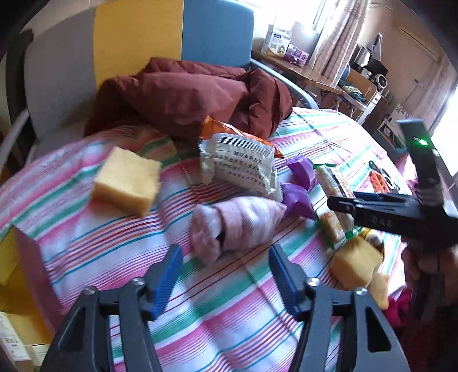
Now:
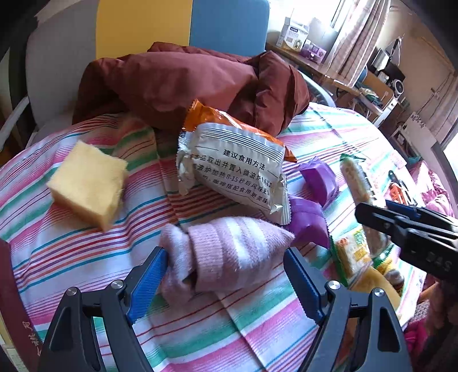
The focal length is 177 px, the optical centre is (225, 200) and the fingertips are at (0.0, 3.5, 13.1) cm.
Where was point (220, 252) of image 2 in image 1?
[239, 216]
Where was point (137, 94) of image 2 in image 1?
[158, 109]
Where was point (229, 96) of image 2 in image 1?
[230, 111]
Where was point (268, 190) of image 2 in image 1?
[265, 178]
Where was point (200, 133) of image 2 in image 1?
[216, 140]
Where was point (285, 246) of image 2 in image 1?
[281, 213]
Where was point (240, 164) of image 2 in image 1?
[245, 160]
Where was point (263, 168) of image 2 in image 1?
[260, 162]
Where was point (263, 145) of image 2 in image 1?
[259, 147]
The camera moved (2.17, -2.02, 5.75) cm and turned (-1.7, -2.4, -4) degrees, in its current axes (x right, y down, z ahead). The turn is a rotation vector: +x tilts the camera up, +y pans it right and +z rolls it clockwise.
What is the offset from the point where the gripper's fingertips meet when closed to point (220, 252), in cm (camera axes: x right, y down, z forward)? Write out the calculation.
Same point in image 1: (239, 216)
Lens distortion: small
Without the rotation = (239, 216) rotated by (1.7, 2.4, 4) degrees = (245, 212)
Shift in y = 212 - 252 = -40 px
Pixels from centre = 212 - 200 = 12 px
Depth = (focal length * move down - pixels from centre * move ahead) / shift = (177 * (-2.02) - 12 * 5.75) / (-40) = (-357.54 - 69) / (-40) = -426.54 / (-40) = 10.7 cm
Right of the camera: about -0.3 cm
Down from the camera: about 3.3 cm
From the fingertips = (right, down, depth) - fingertips = (-0.3, 3.3, 10.7) - (0.0, 3.5, 13.1) = (-0.3, -0.2, -2.4) cm
Would the fingertips close on that exact spot? yes
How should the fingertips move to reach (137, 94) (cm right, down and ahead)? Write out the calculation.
Same point in image 1: (158, 109)
Lens distortion: too large to triangulate
Estimated depth: about 15.4 cm
Right of the camera: about -9.9 cm
Down from the camera: about -11.9 cm
From the fingertips = (right, down, depth) - fingertips = (-9.9, -11.9, 15.4) - (0.0, 3.5, 13.1) = (-9.9, -15.4, 2.3) cm
Would the fingertips close on that exact spot? no
